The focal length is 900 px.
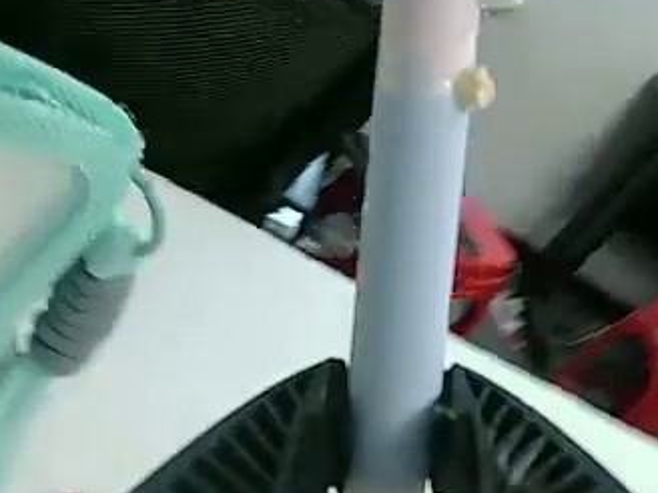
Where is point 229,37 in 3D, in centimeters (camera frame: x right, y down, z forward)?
(-6.9, -14.8, 66.0)

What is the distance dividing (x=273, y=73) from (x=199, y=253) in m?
0.20

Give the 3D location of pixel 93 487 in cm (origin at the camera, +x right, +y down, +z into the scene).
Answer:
(-9.5, 9.9, 38.5)

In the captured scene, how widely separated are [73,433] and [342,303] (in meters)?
0.22

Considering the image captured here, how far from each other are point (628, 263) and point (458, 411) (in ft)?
7.55

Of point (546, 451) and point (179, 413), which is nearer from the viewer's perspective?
point (546, 451)

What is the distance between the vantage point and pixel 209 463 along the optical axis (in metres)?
0.11

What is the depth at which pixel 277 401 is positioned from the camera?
0.13m

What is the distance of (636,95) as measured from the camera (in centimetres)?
225.5

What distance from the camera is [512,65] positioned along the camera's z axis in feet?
7.39

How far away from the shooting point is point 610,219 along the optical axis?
222.0 centimetres

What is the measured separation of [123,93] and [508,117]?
5.755 feet

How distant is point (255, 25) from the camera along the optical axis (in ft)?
2.13

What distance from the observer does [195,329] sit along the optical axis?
48.5cm

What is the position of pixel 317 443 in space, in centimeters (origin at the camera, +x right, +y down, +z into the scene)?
(-0.1, 2.6, 12.0)

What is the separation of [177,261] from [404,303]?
39.8cm

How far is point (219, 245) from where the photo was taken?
550 mm

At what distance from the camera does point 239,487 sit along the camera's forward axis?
10.6 centimetres

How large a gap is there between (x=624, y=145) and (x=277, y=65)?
1.85 m
